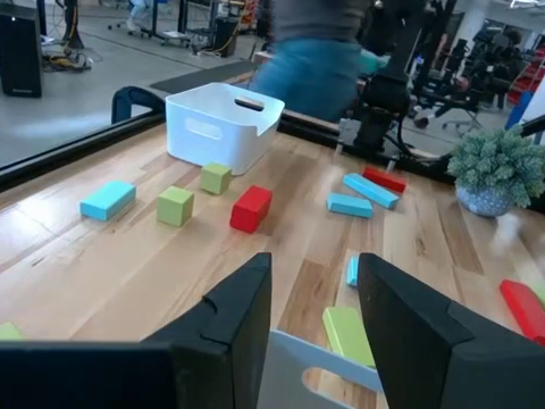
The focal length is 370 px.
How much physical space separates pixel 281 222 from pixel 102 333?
0.779ft

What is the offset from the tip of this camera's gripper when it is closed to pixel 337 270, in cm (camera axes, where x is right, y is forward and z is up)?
(5.4, 27.7, -5.0)

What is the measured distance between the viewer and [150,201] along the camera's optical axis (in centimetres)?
42.5

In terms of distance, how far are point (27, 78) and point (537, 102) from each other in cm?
387.1

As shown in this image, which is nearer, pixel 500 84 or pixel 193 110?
pixel 193 110

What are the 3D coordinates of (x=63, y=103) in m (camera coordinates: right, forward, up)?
(-1.712, 3.068, 0.822)

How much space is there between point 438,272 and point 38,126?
2943mm

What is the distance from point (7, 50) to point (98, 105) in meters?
0.71

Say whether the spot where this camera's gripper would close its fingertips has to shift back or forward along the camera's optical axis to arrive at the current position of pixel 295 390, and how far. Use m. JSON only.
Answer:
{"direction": "forward", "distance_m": 0.089}

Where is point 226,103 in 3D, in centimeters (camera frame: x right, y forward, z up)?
(-8.2, 66.8, 18.1)

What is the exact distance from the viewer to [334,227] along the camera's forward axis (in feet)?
1.52

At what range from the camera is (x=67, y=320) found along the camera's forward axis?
10.52 inches

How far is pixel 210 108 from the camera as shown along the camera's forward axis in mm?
641

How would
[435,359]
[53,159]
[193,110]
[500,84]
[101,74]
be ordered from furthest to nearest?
[101,74] > [500,84] > [193,110] > [53,159] > [435,359]

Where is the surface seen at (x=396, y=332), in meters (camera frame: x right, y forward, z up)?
(0.027, 0.078, -0.028)

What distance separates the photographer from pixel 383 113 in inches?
27.25

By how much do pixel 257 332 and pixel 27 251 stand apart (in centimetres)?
31.7

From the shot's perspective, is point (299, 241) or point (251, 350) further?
point (299, 241)

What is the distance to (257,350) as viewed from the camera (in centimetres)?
7.7

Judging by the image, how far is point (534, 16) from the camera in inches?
128.44

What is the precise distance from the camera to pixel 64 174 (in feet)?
1.43

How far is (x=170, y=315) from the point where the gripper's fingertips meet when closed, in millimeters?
215

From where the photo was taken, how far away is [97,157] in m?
0.49

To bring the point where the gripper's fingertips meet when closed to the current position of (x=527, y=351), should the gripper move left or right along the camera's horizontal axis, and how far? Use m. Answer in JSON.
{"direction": "right", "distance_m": 0.018}

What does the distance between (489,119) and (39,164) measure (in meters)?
3.68

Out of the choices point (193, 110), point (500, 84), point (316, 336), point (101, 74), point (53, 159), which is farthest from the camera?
point (101, 74)

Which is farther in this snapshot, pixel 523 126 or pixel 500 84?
pixel 500 84
